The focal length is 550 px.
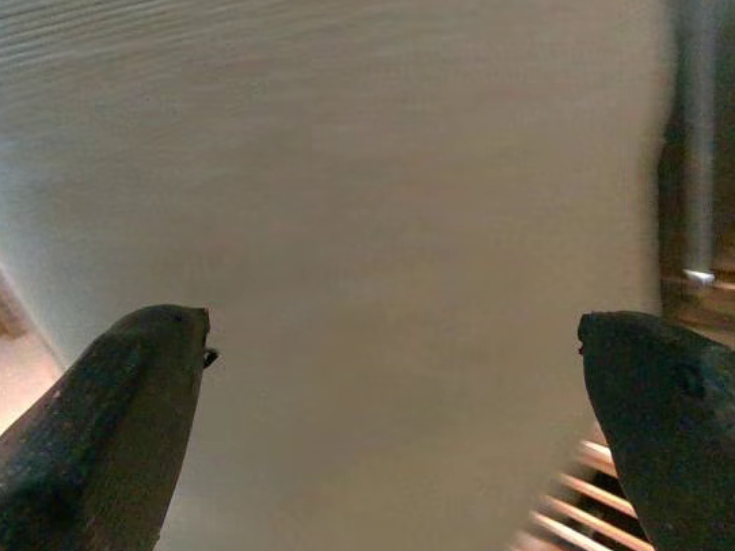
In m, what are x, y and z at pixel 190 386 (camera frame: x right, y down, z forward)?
(-0.029, 0.018, 0.091)

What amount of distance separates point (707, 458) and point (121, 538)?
7.1cm

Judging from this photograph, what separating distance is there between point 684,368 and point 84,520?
74mm

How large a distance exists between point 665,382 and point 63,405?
7.6cm

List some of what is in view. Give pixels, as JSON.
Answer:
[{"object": "fridge door", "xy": [368, 197]}]

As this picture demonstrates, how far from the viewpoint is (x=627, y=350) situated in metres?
0.085

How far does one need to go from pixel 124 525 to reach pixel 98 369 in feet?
0.063

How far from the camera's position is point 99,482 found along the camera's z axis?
5.9 cm

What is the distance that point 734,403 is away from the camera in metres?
0.065

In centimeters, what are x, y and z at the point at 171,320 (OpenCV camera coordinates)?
(-3.0, 0.7, 8.5)

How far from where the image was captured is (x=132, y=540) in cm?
6.9

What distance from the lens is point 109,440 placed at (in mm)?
61

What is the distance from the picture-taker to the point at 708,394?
6.7 centimetres

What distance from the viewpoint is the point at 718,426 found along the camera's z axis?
65 millimetres

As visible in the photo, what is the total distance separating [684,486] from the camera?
0.071 meters
